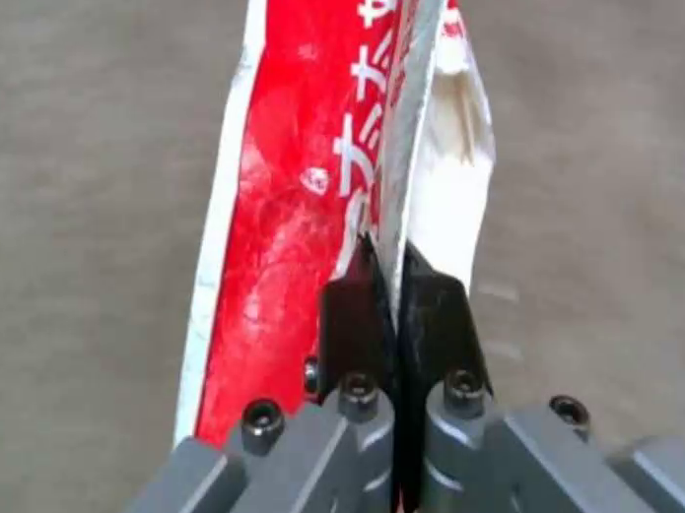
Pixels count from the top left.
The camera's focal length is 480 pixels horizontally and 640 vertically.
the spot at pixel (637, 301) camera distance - 33.0 cm
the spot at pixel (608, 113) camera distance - 39.1 cm
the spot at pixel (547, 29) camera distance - 40.7 cm
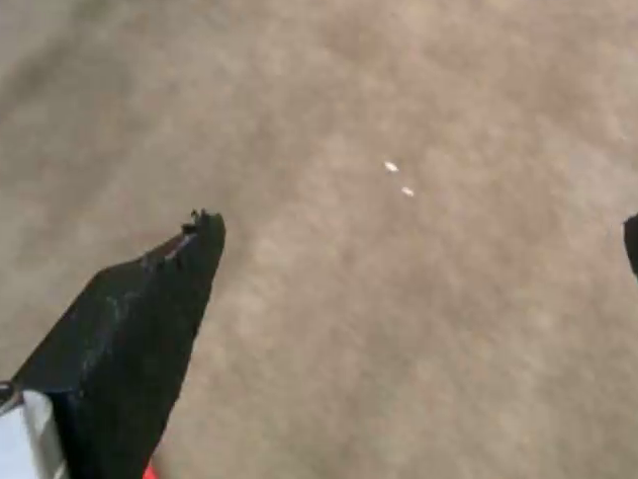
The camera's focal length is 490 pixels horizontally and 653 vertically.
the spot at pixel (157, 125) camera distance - 54.2 cm
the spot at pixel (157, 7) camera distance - 62.9 cm
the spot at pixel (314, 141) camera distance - 50.8 cm
